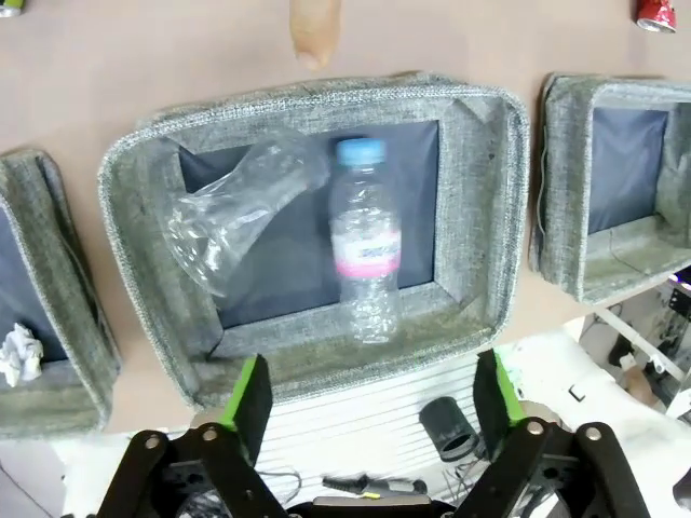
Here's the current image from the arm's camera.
Measured from the camera, the farther of the spot at (459,321) and the spot at (96,25) is the spot at (459,321).
The straight-line distance between the spot at (655,105) and the spot at (96,25) is 587 millimeters.
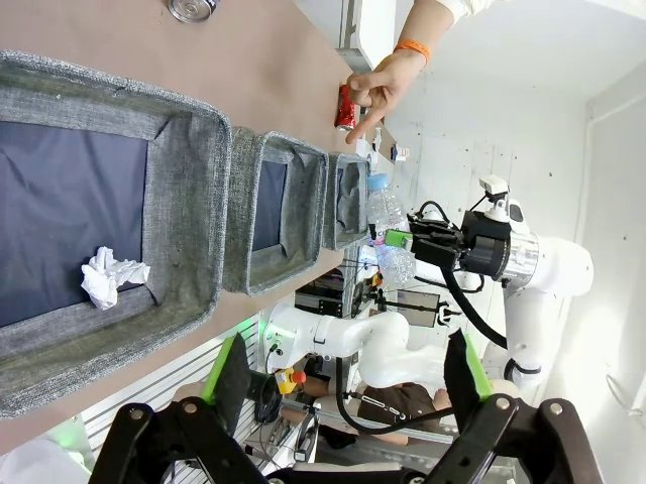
Measured from the camera, the farther of the spot at (621,92) and the spot at (352,176) is the spot at (621,92).
The straight-line distance between the spot at (601,136) and the spot at (415,288) is 2224 millimeters.
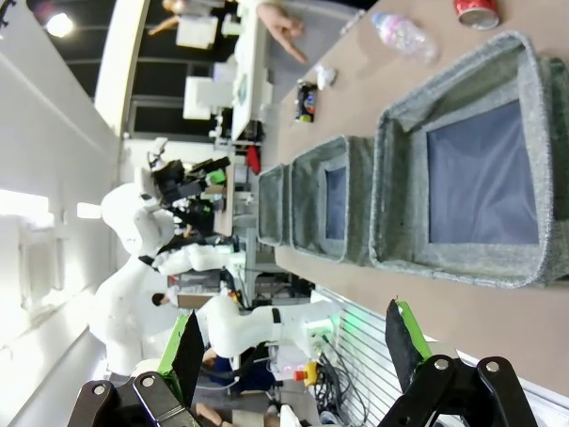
Measured from the camera, the farther of the spot at (26,260) and the spot at (321,280) is the spot at (26,260).
The straight-line distance between the spot at (46,152) and the spot at (11,243) is 1116 millimeters.
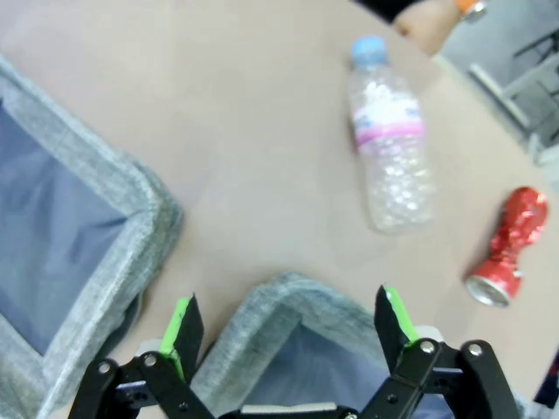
Measured from the camera, the farther of the spot at (322,87) and the spot at (80,216) is the spot at (322,87).
The straight-line distance between the spot at (350,388) and the spot at (80,216) is 267 millimeters.
